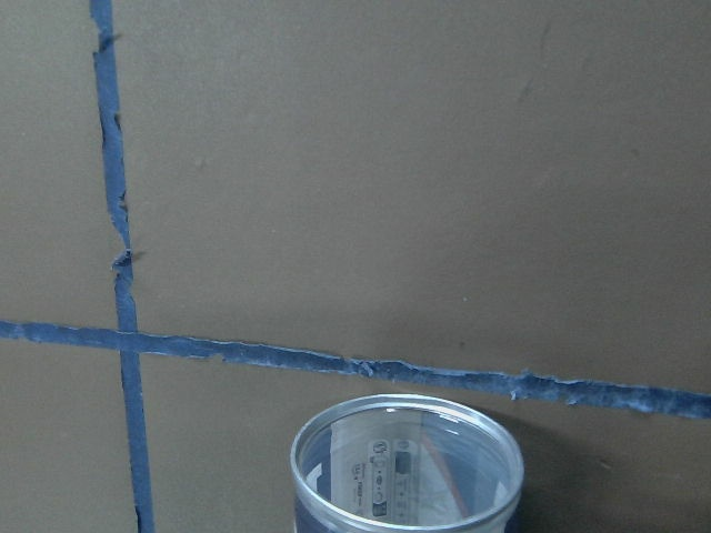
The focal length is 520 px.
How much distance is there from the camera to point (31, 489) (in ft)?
0.889

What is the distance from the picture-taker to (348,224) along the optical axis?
0.201 metres

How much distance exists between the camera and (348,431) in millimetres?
207

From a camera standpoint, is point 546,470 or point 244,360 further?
point 244,360

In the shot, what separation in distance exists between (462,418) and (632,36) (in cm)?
14.5

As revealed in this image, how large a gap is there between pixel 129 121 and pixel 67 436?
16.0cm

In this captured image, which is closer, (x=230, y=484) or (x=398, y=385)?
(x=398, y=385)

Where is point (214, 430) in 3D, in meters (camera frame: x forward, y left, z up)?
(0.235, 0.064, -0.073)

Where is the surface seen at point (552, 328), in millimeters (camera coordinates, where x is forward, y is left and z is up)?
(190, -72, -22)

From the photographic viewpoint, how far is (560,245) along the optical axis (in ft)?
0.604

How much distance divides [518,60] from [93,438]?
0.252 meters

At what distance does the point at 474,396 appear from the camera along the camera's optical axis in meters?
0.203

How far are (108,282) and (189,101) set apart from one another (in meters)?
0.090

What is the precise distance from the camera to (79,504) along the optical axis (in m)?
0.265

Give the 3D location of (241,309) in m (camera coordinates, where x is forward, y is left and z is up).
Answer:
(0.220, 0.049, -0.017)

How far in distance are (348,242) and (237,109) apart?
6.8cm

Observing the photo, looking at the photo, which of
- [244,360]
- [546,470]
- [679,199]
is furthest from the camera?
[244,360]

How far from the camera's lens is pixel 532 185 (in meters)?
0.182

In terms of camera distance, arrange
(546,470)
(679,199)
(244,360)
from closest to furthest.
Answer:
(679,199), (546,470), (244,360)

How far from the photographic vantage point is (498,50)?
176mm

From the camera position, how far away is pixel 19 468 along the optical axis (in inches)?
10.63

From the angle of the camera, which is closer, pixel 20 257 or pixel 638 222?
pixel 638 222

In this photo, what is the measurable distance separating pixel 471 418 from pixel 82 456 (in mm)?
194
